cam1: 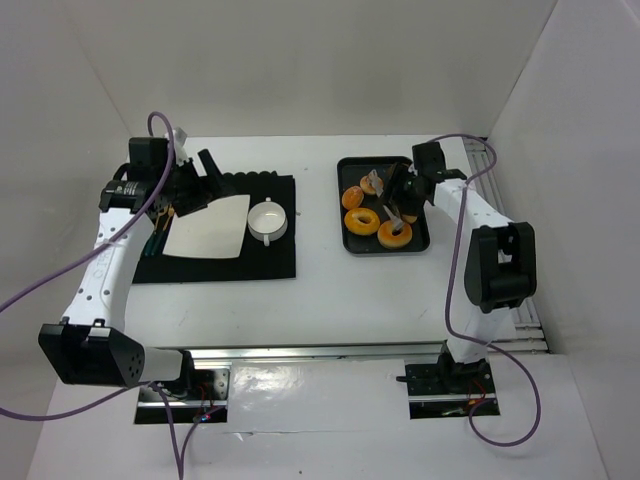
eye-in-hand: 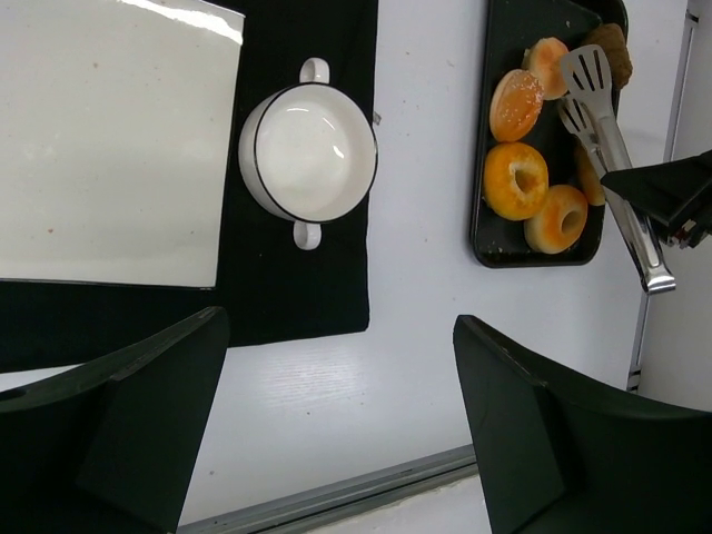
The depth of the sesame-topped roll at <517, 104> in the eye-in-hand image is 454 millimeters.
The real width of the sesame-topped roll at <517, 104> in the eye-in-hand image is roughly 53 millimeters.
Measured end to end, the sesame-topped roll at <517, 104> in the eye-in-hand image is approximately 77 millimeters.
